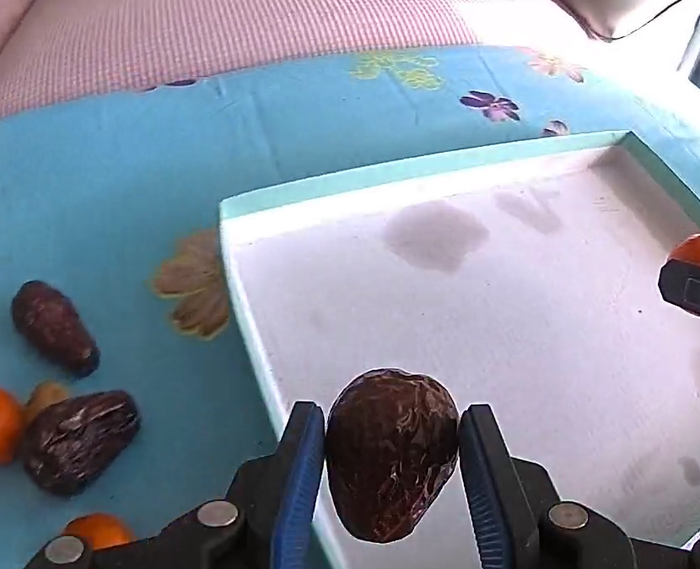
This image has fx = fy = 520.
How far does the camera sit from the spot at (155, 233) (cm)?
Approximately 28.0 cm.
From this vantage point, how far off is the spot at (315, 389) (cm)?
Approximately 22.3 cm.
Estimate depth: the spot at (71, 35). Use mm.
Approximately 446 mm.
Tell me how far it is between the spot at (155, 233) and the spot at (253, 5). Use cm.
Approximately 32.0 cm.
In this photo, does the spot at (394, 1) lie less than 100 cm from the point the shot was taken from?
Yes.
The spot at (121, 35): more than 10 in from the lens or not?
Yes.
